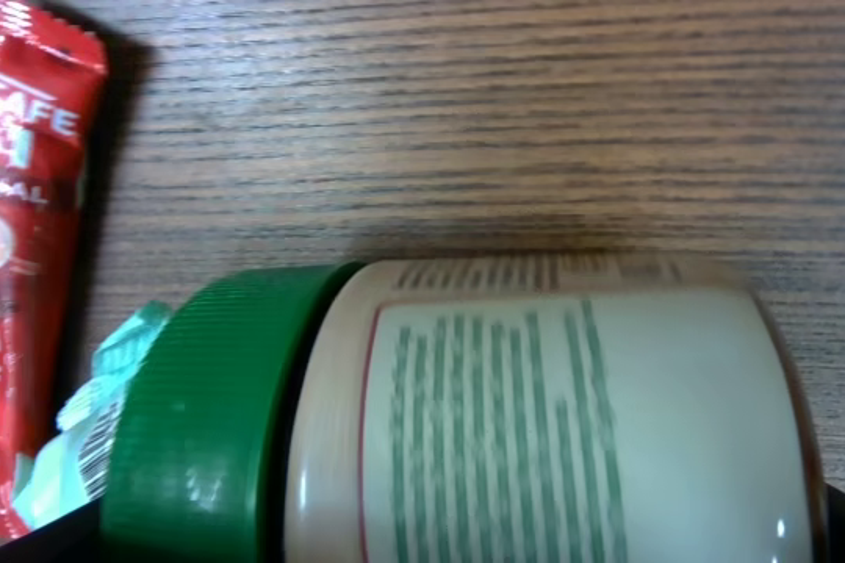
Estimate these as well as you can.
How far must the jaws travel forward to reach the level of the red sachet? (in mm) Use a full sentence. Counting only the direction the gripper points, the red sachet is ahead of the jaw tips by 38 mm.
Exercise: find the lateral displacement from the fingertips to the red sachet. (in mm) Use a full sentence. With respect to the gripper tips, the lateral displacement of the red sachet is 88 mm to the left.
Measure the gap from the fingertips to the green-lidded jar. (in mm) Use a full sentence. From the fingertips, the distance to the green-lidded jar comes to 41 mm.
